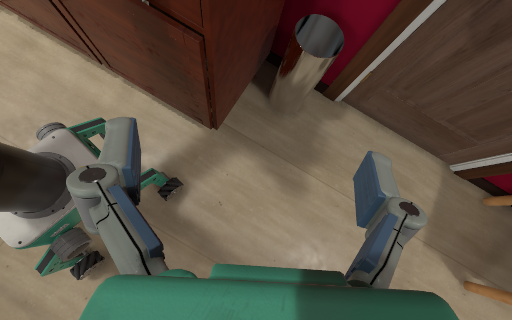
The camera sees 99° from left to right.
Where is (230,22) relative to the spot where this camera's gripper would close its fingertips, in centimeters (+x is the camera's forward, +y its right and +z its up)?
(44.1, -6.6, 35.2)

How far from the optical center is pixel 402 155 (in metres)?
1.32

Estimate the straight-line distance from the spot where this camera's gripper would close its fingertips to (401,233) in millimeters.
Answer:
78

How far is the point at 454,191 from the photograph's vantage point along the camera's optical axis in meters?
1.32

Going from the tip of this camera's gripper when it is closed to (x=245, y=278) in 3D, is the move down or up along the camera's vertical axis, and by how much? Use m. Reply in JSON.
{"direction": "down", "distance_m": 0.030}

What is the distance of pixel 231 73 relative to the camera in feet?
2.66

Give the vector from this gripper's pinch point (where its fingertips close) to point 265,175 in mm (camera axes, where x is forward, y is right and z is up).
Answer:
(1042, 51, -88)

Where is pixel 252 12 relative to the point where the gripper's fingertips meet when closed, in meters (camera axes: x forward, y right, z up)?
(0.545, -0.011, 0.447)

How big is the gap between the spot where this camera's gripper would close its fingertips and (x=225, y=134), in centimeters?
108.3

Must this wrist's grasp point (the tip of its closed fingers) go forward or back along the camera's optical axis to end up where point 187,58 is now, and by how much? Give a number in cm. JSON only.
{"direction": "forward", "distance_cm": 49.9}

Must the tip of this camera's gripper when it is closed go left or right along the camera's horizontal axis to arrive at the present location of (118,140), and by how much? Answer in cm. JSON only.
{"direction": "left", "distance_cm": 5.9}

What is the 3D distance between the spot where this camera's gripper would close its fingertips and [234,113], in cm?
113.4

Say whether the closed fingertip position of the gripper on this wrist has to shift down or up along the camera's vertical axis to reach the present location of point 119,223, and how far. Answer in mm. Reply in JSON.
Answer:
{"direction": "down", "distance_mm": 23}

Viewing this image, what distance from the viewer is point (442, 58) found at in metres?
0.86

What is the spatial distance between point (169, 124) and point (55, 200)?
62.2cm

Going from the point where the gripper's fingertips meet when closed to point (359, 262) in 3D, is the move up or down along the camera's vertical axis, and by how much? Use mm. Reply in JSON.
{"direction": "down", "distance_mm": 38}

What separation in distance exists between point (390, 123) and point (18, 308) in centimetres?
198.5

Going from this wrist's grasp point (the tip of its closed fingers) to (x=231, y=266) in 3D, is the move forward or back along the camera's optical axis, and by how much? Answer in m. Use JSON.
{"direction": "back", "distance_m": 0.078}

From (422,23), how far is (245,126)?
846 mm

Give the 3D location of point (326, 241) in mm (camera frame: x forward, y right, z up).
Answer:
(1135, 365, -422)
